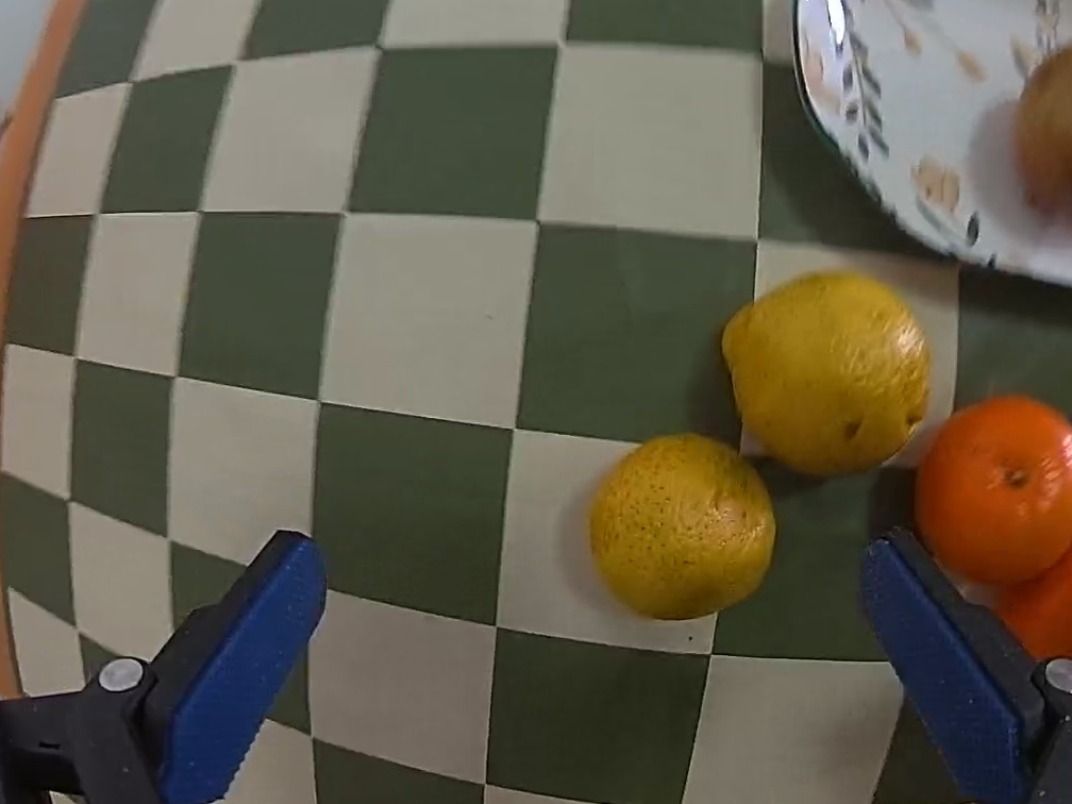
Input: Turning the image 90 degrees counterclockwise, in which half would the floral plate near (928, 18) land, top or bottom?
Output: Top
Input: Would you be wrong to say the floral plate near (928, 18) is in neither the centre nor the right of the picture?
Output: Yes
